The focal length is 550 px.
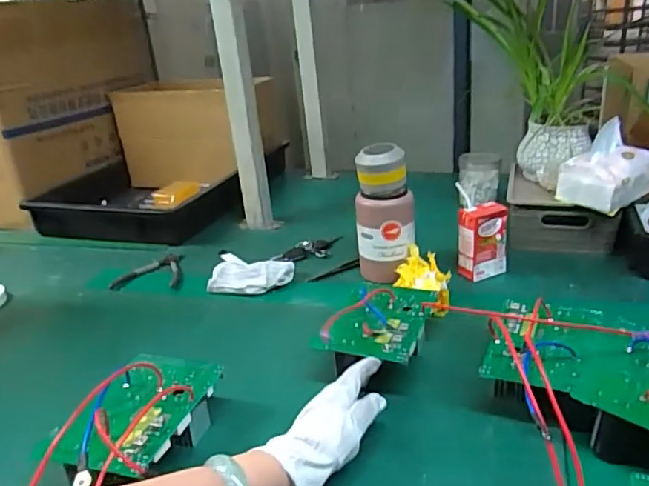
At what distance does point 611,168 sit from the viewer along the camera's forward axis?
2.603ft

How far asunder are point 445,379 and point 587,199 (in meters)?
0.388

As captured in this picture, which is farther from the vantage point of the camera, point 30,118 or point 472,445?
point 30,118

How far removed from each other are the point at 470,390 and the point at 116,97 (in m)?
1.065

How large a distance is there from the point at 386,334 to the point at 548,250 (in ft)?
1.390

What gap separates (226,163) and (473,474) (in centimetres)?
94.5

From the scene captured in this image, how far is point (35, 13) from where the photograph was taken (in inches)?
43.76

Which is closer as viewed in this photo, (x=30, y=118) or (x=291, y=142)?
(x=30, y=118)

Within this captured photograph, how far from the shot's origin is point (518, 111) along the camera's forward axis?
1.935 meters

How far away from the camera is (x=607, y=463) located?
0.484 m

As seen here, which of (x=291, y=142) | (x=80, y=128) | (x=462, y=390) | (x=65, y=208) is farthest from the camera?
(x=291, y=142)

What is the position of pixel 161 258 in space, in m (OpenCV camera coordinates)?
(-0.286, 0.027, 0.995)

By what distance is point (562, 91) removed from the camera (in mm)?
895

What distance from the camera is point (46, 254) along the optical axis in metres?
1.064

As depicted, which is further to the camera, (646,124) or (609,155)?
(646,124)

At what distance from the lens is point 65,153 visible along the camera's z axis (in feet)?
4.005

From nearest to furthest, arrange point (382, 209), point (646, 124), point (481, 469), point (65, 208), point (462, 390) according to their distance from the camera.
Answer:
point (481, 469), point (462, 390), point (382, 209), point (646, 124), point (65, 208)

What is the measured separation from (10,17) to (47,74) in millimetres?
111

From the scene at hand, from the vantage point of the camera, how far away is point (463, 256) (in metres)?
0.821

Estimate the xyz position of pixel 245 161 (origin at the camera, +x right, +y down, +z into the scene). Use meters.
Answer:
(-0.146, -0.152, 1.053)

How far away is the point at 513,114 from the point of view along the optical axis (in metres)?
1.953

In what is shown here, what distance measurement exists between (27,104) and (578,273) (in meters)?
1.040

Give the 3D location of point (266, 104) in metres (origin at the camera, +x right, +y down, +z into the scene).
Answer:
(-0.139, -0.340, 1.371)
